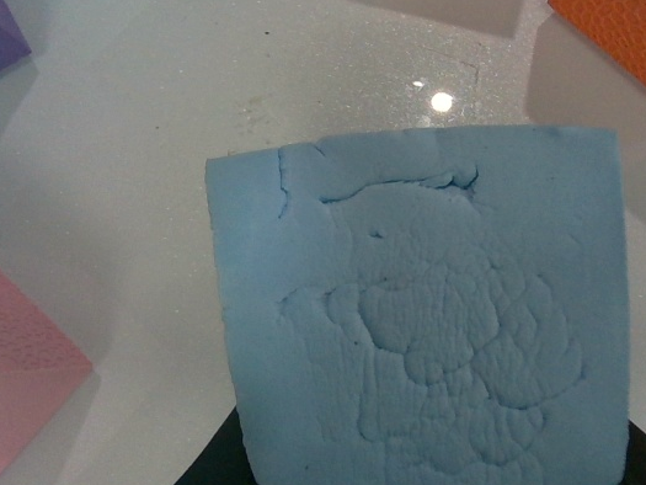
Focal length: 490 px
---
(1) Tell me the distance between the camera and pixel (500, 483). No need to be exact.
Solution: 6 cm
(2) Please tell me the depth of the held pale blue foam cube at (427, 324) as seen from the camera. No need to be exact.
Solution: 7 cm
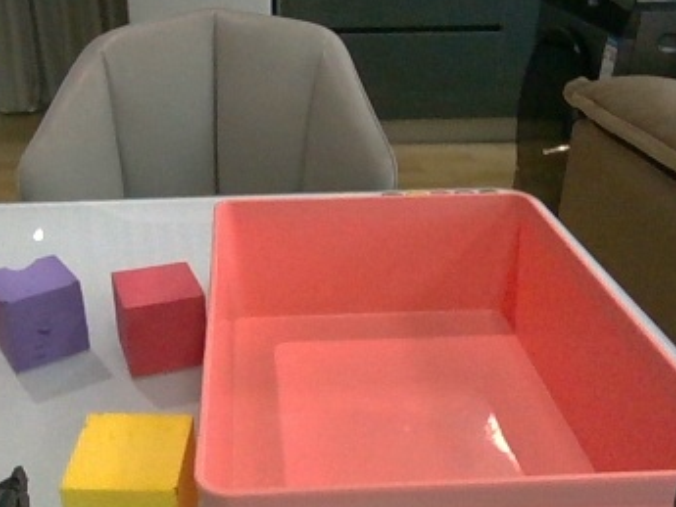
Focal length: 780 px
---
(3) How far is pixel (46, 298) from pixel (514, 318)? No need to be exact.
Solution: 36 cm
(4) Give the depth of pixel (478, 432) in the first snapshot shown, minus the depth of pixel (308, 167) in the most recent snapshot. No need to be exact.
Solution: -98 cm
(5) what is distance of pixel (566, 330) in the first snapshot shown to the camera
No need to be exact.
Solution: 6 cm
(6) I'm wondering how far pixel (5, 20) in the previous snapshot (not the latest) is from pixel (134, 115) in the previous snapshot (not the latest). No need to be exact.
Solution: 6 cm
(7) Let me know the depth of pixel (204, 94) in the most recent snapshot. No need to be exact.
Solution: 107 cm
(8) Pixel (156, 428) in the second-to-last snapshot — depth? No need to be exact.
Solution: 15 cm
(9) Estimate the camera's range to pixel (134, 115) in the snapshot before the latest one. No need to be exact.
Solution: 17 cm
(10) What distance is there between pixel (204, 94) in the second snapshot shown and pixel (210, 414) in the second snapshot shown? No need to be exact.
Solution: 78 cm
